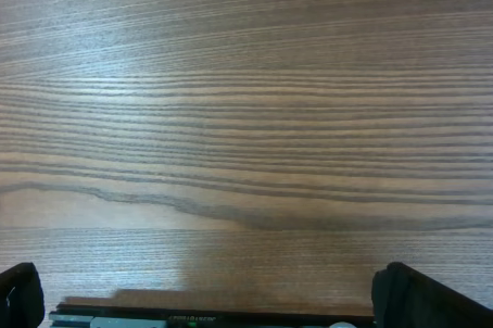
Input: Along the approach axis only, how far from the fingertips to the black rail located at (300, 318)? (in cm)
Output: Estimated 15.8 centimeters.
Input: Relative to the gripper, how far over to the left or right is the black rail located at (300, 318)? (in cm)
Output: 8.0 centimeters right or so.
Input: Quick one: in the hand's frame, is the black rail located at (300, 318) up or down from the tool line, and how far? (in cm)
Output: Shift 20.8 centimeters down.
